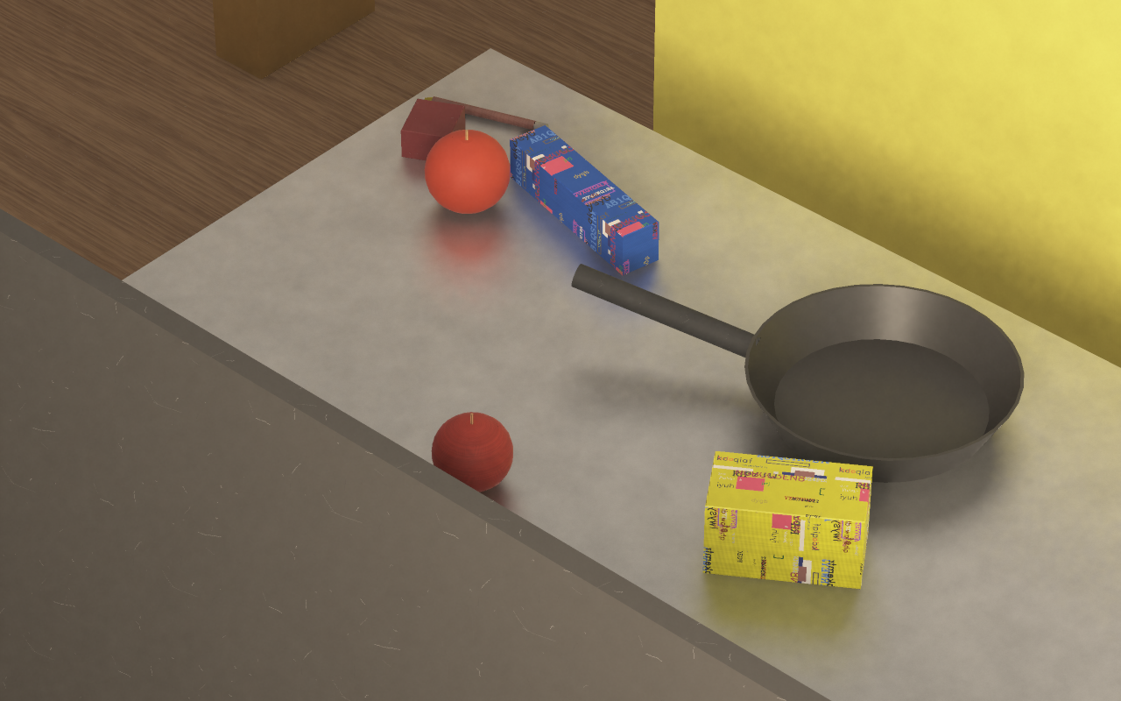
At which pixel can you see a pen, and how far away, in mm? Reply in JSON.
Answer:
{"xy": [494, 115], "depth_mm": 3538}

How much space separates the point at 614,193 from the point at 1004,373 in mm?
412

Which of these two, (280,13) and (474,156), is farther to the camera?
(280,13)

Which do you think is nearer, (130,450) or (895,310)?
(130,450)

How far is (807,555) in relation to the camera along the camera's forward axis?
9.892 feet

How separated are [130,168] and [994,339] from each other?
5.467 ft

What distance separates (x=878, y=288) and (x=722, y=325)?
0.153m

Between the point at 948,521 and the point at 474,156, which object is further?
the point at 474,156

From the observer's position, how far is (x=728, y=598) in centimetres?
302.2

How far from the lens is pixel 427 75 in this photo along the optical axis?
475.8 cm

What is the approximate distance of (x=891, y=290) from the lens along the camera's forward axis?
10.729ft

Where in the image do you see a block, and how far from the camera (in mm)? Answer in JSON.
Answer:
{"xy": [429, 126], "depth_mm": 3482}

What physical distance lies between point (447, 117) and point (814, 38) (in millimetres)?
434

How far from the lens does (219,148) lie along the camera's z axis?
15.207 feet

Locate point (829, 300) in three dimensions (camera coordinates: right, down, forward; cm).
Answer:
(23.8, -4.4, 326.6)

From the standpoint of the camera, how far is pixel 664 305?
10.587 ft

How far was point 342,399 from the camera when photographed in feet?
10.566

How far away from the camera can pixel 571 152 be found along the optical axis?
342.7 centimetres

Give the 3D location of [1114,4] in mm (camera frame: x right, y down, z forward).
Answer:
(512, -319, 3418)
